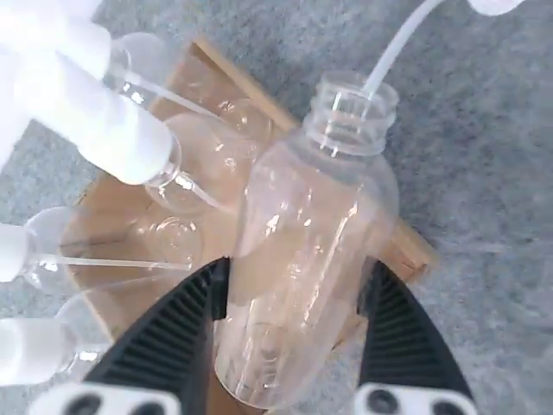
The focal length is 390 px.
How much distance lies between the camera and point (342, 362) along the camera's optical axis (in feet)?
0.699

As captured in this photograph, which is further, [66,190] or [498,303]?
[66,190]

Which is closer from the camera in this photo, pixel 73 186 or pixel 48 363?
pixel 48 363

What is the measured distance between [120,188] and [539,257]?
0.229 meters

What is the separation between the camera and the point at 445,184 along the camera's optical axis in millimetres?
192

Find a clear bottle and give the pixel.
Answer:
(302, 260)

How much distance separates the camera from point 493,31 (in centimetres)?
18.5

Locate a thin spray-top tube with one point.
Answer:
(393,52)

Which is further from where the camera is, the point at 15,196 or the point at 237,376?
the point at 15,196

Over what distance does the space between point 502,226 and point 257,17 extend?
0.623 feet

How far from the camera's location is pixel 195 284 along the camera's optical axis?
11.6cm

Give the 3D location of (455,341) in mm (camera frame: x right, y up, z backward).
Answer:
(82, -64, -188)

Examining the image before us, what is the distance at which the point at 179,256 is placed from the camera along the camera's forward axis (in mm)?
266

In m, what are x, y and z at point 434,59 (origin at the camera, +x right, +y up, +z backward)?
(0.076, 0.075, -0.198)

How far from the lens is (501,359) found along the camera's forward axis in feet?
0.588

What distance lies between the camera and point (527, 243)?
0.175m

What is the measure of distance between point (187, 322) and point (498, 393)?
6.18 inches

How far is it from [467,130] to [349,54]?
0.079 meters

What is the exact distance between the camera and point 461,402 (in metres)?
0.076
